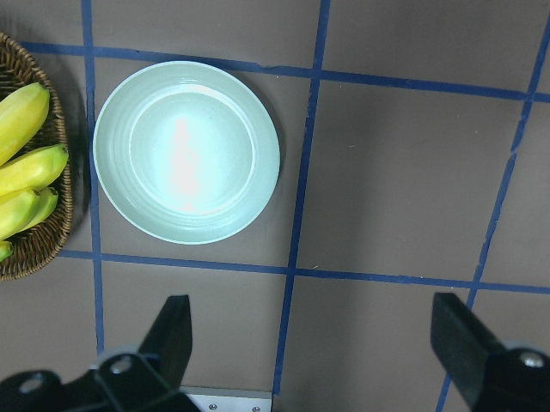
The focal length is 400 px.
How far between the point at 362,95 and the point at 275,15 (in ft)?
0.402

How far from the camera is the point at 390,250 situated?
0.496 metres

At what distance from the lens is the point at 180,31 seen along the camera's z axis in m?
0.411

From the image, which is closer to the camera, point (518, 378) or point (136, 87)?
point (518, 378)

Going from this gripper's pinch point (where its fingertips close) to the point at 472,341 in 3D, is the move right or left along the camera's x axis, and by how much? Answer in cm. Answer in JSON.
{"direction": "right", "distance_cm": 4.2}

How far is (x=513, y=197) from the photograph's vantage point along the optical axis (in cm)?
48.0

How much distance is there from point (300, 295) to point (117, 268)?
0.752 feet

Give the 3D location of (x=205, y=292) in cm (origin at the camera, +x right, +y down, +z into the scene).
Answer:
(-9.6, 11.1, 50.6)

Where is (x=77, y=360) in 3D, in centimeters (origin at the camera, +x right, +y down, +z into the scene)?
(-27.2, 20.9, 53.4)

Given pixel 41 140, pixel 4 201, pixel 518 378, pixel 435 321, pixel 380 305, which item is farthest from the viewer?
pixel 380 305

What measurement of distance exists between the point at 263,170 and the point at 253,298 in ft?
0.562

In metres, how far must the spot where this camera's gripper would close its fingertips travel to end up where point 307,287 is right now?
0.356

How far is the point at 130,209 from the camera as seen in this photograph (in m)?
0.446

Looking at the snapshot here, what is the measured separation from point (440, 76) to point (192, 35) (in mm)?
265

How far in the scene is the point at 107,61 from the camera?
16.42 inches

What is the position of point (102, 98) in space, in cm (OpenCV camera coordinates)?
(-19.1, -11.4, 42.9)

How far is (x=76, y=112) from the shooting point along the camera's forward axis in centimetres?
43.2

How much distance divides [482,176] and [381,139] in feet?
0.429

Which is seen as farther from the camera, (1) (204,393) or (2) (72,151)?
(1) (204,393)

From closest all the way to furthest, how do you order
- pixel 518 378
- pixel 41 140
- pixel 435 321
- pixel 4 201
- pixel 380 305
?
pixel 518 378
pixel 435 321
pixel 4 201
pixel 41 140
pixel 380 305

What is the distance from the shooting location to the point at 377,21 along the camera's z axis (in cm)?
41.4

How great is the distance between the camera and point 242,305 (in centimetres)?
51.4

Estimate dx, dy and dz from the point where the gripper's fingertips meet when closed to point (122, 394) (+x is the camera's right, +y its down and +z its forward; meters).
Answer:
(-0.046, 0.003, -0.072)

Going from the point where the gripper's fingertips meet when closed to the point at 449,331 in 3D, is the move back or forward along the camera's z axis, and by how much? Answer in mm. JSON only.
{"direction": "back", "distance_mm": 30}

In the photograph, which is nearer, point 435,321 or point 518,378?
point 518,378

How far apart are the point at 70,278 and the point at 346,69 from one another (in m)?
0.411

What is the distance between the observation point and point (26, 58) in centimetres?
38.0
